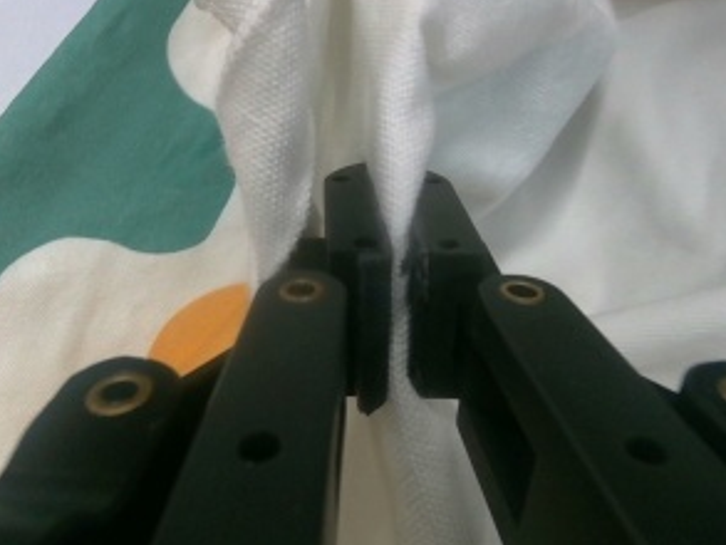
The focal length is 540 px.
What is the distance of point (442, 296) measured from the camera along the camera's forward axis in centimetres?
8.4

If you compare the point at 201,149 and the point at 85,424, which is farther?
the point at 201,149

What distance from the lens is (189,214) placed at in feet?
0.618

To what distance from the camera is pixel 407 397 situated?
0.302 feet

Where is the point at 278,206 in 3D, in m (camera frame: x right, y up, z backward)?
(-0.016, 0.012, -0.100)

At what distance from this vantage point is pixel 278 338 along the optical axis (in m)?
0.068

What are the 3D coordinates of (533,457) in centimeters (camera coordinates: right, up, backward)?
(2.1, -2.2, -6.6)

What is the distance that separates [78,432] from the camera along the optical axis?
0.055m

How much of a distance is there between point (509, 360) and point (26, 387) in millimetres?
157

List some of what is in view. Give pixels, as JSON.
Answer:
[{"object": "white weave", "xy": [365, 115]}]

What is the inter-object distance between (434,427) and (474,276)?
2.8 centimetres

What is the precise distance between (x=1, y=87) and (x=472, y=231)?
8.32 inches

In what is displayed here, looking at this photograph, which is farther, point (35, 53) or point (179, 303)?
point (35, 53)

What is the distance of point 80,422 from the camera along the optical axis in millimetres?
56

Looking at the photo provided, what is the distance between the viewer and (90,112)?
0.672 feet

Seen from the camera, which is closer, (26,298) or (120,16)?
(26,298)

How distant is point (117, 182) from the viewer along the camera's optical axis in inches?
7.59

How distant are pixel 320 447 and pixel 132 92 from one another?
0.656 ft
